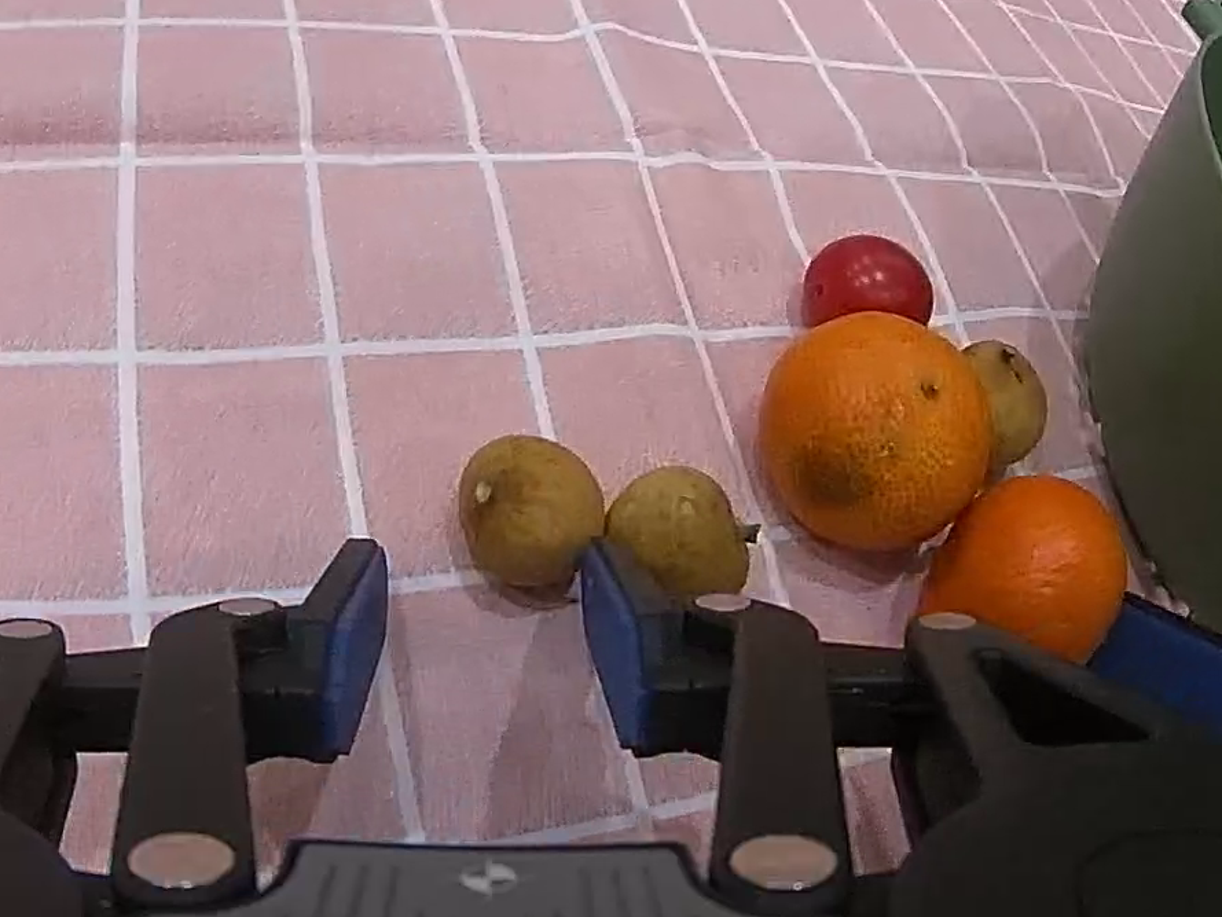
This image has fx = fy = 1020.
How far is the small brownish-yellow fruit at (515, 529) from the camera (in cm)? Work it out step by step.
Physical size ≈ 2.5 cm
Endpoints: (489, 575), (563, 447)
Apparent size = √((563 - 489)² + (575 - 447)²) = 148 px
Distance from the camera = focal length · physical size / apparent size = 1020 · 2.5 / 148 = 17.2 cm
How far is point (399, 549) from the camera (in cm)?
17.9
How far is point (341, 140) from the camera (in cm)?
22.9
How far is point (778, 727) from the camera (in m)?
0.078
